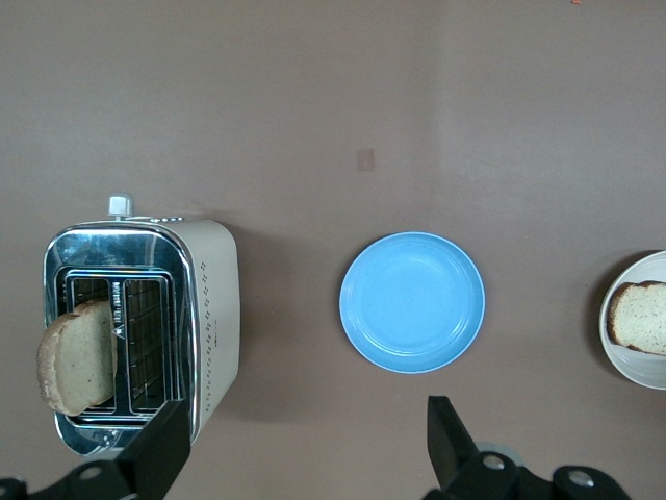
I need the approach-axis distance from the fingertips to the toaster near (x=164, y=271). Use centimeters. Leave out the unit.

22.7

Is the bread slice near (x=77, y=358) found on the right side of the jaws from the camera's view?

No.

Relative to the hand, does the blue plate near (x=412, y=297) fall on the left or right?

right

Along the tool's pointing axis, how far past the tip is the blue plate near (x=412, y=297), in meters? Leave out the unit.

0.399

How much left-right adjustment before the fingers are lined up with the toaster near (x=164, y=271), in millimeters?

left: 156

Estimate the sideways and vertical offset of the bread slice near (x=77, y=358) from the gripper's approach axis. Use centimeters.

left: 23.5; down: 5.5

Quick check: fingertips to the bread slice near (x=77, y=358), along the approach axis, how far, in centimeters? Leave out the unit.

20.9

